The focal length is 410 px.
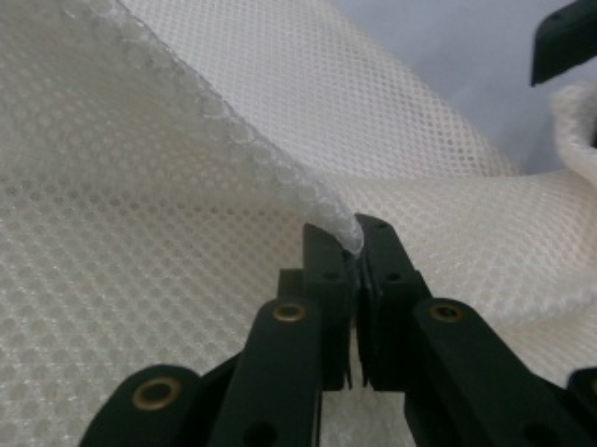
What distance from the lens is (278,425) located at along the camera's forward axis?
4.9cm

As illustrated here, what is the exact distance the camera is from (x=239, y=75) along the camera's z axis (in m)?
0.22

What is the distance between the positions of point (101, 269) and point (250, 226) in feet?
0.15

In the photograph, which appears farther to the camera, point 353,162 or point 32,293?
point 353,162

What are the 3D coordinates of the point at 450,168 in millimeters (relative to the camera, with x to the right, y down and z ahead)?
(76, -27, 201)

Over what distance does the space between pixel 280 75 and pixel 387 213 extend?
0.11m

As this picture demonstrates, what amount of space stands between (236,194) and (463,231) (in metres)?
0.09

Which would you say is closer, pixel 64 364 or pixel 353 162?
pixel 64 364

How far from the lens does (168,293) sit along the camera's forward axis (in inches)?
4.53

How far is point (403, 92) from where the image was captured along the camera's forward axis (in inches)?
8.71

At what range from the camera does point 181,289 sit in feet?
0.39

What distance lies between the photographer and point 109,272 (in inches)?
4.37

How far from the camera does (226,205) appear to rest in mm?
133

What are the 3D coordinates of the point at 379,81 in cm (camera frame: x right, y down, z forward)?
(4.5, -7.9, 22.4)

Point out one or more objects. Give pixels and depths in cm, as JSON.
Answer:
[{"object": "cloth", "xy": [96, 187], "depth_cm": 11.4}]

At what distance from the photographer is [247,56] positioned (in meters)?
0.23

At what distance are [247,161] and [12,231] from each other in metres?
0.06

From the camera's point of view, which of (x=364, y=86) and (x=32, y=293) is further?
(x=364, y=86)
